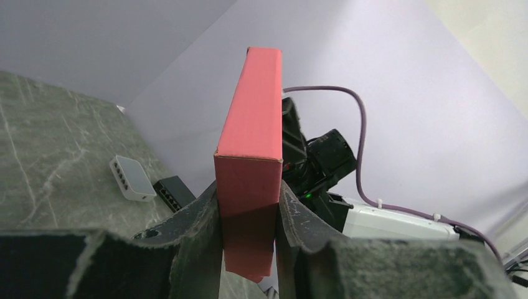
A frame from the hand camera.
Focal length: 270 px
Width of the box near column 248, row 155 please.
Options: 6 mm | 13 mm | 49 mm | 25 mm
25 mm
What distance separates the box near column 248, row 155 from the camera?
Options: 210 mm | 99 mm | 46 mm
99 mm
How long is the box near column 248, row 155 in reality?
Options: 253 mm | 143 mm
143 mm
